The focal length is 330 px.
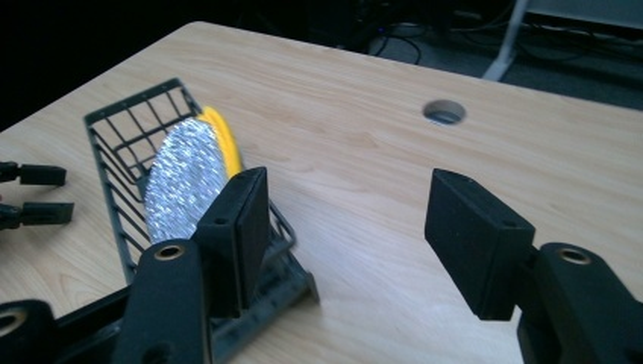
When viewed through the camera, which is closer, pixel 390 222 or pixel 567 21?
pixel 390 222

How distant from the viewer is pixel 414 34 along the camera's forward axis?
5.526ft

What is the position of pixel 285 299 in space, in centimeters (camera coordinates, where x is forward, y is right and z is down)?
(23.1, -2.5, 8.3)

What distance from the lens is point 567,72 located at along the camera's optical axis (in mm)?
1388

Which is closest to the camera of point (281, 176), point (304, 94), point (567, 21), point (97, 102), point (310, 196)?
point (310, 196)

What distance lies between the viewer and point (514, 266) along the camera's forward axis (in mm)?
71

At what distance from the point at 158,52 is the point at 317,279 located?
1.756 feet

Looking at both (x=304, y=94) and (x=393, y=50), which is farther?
(x=393, y=50)

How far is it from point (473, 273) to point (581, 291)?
2.3 centimetres

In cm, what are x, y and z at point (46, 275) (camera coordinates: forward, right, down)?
(31.2, -26.2, 8.9)

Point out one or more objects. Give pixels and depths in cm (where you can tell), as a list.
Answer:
- rack (129, 152)
- disc (182, 178): 22.2 cm

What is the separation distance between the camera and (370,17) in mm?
1605

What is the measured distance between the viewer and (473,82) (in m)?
0.422

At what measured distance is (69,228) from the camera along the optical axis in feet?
1.137

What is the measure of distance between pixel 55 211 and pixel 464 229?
390mm

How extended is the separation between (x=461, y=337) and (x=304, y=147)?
0.243 m

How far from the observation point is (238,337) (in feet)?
0.746

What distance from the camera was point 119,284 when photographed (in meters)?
0.295
